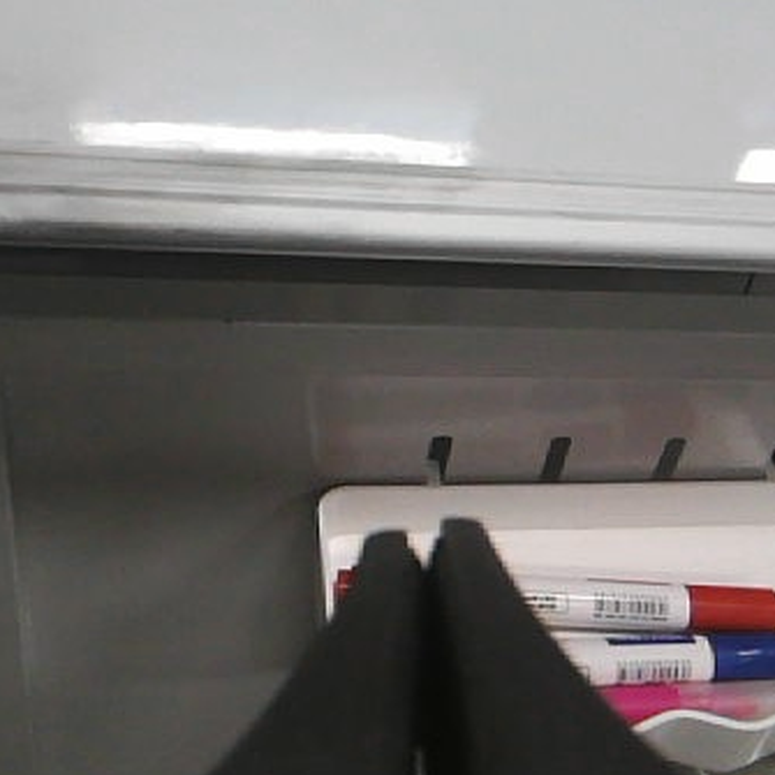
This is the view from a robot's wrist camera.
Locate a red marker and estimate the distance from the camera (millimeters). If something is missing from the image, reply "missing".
[653, 602], 371 mm
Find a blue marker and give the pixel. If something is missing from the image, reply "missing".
[699, 655]
